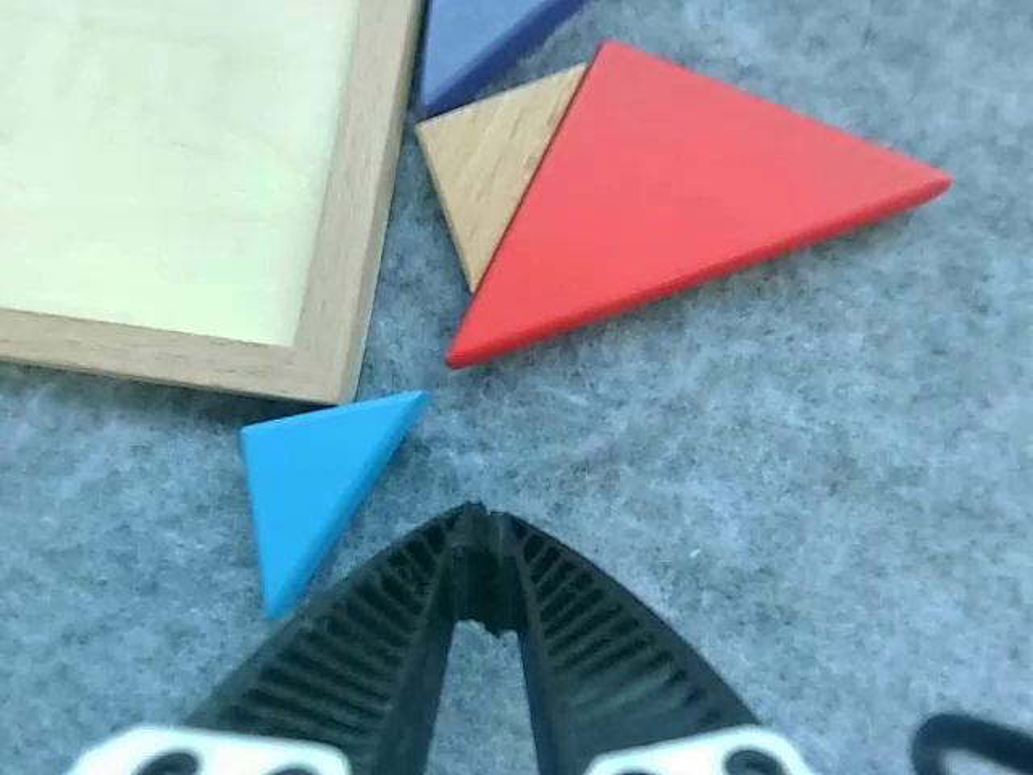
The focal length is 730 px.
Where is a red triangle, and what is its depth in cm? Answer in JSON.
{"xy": [678, 212], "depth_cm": 12.8}
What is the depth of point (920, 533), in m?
0.128
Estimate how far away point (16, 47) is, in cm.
15.1
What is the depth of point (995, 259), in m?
0.135
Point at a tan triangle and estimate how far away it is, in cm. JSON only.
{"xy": [493, 170], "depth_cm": 13.3}
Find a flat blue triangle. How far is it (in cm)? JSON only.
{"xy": [315, 486], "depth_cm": 12.8}
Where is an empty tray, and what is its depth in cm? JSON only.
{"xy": [363, 212], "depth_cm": 13.5}
